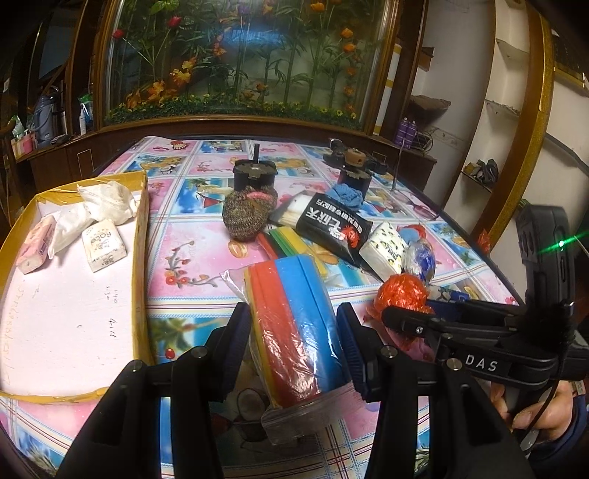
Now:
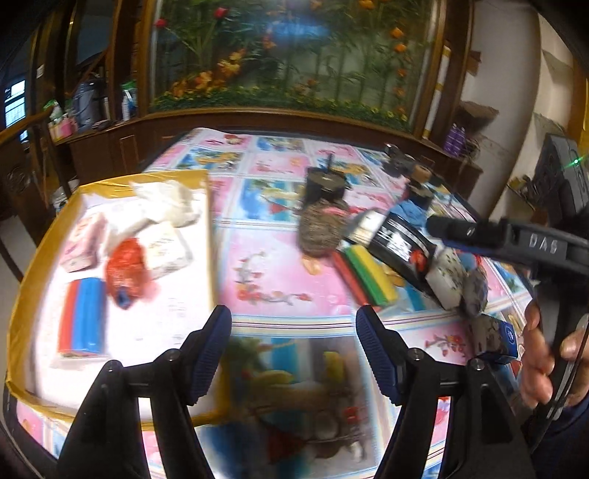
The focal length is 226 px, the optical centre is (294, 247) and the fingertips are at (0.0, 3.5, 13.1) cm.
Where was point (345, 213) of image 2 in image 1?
[270, 197]
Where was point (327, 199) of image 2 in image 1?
[253, 186]
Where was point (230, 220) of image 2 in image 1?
[165, 215]
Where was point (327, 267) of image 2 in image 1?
[254, 250]
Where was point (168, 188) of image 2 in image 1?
[108, 188]
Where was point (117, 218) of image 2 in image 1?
[66, 219]
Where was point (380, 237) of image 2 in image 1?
[307, 217]
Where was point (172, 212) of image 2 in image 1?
[112, 210]
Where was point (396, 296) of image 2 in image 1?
[326, 272]
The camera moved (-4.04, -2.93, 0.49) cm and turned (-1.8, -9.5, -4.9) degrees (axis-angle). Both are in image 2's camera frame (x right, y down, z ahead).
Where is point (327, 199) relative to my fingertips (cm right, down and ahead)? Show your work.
In image 1: (253, 186)
Lens distortion: small
Corrected for the turn = (253, 186) rotated by (1.8, 9.5, 4.9) degrees = (296, 178)
Shift in x = 296 - 327 = -31 px
Pixels from centre = 296 - 294 = 2 px
Depth = (focal length * move right - pixels from centre * move ahead) / shift = (226 * (-4.04) - 2 * 0.49) / (-31) = (-913.04 - 0.98) / (-31) = -914.02 / (-31) = 29.5 cm
Right of the camera ≈ 4.4 cm
Down from the camera ≈ -6.4 cm
From the fingertips = (right, down, depth) - fingertips = (4.4, -6.4, 29.5) - (0.0, 3.5, 13.1) = (4.4, -9.9, 16.4) cm
Is that point where the fingertips would close? no
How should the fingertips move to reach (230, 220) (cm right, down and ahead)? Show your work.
In image 1: (165, 215)
Lens distortion: too large to triangulate
Depth ≈ 29.6 cm
Right of the camera ≈ -8.7 cm
Down from the camera ≈ -3.7 cm
From the fingertips = (right, down, depth) - fingertips = (-8.7, -3.7, 29.6) - (0.0, 3.5, 13.1) = (-8.7, -7.2, 16.5) cm
Is that point where the fingertips would close? no
